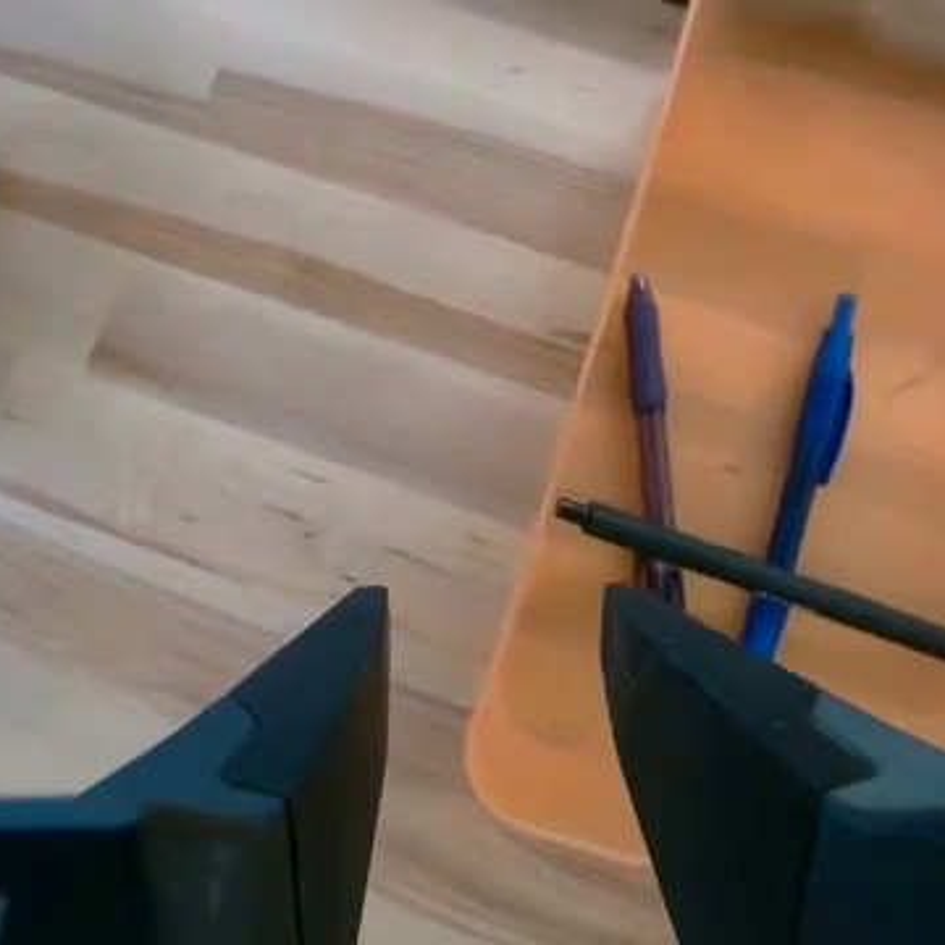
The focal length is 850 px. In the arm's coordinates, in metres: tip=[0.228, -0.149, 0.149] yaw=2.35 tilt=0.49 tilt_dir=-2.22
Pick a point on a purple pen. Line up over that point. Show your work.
Purple pen: at (647, 423)
Where the gripper would land: (500, 597)
Offset right in the picture ≈ 0.046 m
Offset up in the picture ≈ 0.054 m
Picture right, in the arm's axes = (cos(yaw), sin(yaw)) = (cos(2.35), sin(2.35)) = (-0.703, 0.711)
Picture up, in the arm's axes = (-sin(yaw), cos(yaw)) = (-0.711, -0.703)
Move = offset right × picture right + offset up × picture up = 0.046 × (-0.703, 0.711) + 0.054 × (-0.711, -0.703) = (-0.071, -0.005) m
Goal = tip + move = (0.228, -0.149) + (-0.071, -0.005) = (0.157, -0.154) m
Distance to move = √((-0.071)² + (-0.005)²) = 0.071 m
Lined up before moving (within 0.02 m)? 0.071 ≥ 0.02, so no
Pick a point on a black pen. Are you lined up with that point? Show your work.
Black pen: at (778, 591)
Where the gripper would land: (500, 597)
Offset right in the picture ≈ 0.084 m
Offset up in the picture ≈ 0.001 m
Picture right, in the arm's axes = (cos(yaw), sin(yaw)) = (cos(2.35), sin(2.35)) = (-0.703, 0.711)
Picture up, in the arm's axes = (-sin(yaw), cos(yaw)) = (-0.711, -0.703)
Move = offset right × picture right + offset up × picture up = 0.084 × (-0.703, 0.711) + 0.001 × (-0.711, -0.703) = (-0.060, 0.059) m
Goal = tip + move = (0.228, -0.149) + (-0.060, 0.059) = (0.168, -0.090) m
Distance to move = √((-0.060)² + 0.059²) = 0.084 m
Lined up (within 0.02 m)? 0.084 ≥ 0.02, so no
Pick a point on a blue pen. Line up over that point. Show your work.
Blue pen: at (817, 434)
Where the gripper would land: (500, 597)
Offset right in the picture ≈ 0.099 m
Offset up in the picture ≈ 0.050 m
Picture right, in the arm's axes = (cos(yaw), sin(yaw)) = (cos(2.35), sin(2.35)) = (-0.703, 0.711)
Picture up, in the arm's axes = (-sin(yaw), cos(yaw)) = (-0.711, -0.703)
Move = offset right × picture right + offset up × picture up = 0.099 × (-0.703, 0.711) + 0.050 × (-0.711, -0.703) = (-0.105, 0.035) m
Goal = tip + move = (0.228, -0.149) + (-0.105, 0.035) = (0.123, -0.114) m
Distance to move = √((-0.105)² + 0.035²) = 0.111 m
Lined up before moving (within 0.02 m)? 0.111 ≥ 0.02, so no
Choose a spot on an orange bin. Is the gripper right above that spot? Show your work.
Orange bin: at (568, 710)
Where the gripper would land: (500, 597)
Offset right in the picture ≈ 0.021 m
Offset up in the picture ≈ -0.036 m
Picture right, in the arm's axes = (cos(yaw), sin(yaw)) = (cos(2.35), sin(2.35)) = (-0.703, 0.711)
Picture up, in the arm's axes = (-sin(yaw), cos(yaw)) = (-0.711, -0.703)
Move = offset right × picture right + offset up × picture up = 0.021 × (-0.703, 0.711) + (-0.036) × (-0.711, -0.703) = (0.011, 0.040) m
Goal = tip + move = (0.228, -0.149) + (0.011, 0.040) = (0.239, -0.109) m
Distance to move = √(0.011² + 0.040²) = 0.041 m
Lined up (within 0.02 m)? 0.041 ≥ 0.02, so no
